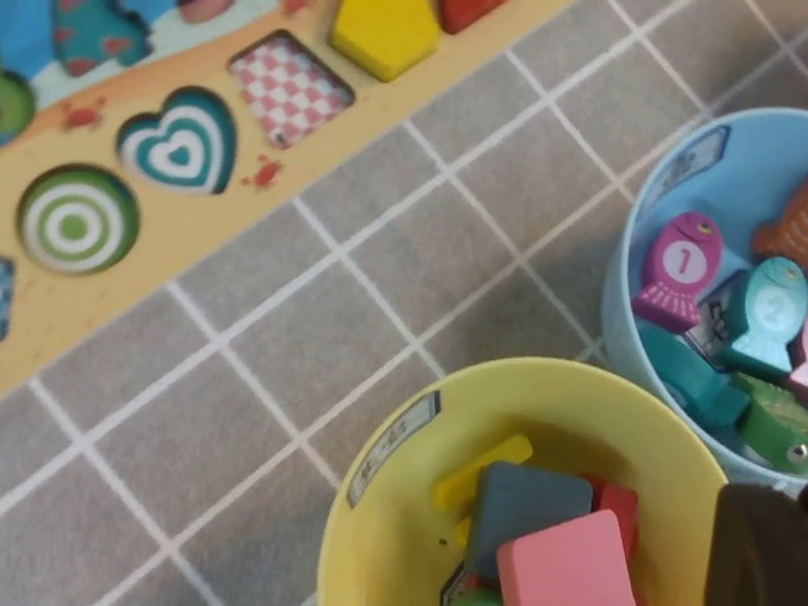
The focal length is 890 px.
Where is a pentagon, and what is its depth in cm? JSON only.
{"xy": [384, 32], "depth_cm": 31.1}
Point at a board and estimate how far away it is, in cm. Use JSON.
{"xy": [135, 293], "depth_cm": 28.1}
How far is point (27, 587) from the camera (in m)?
0.26
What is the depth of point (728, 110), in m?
0.35
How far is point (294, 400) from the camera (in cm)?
28.6
